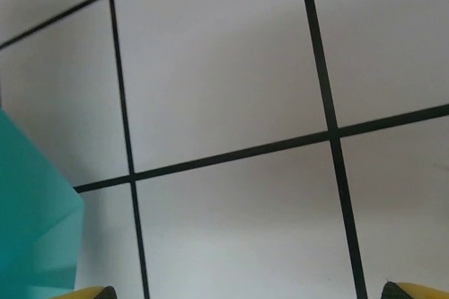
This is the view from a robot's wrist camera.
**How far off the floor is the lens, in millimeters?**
138 mm.

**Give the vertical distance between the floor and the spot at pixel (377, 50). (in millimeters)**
0 mm.

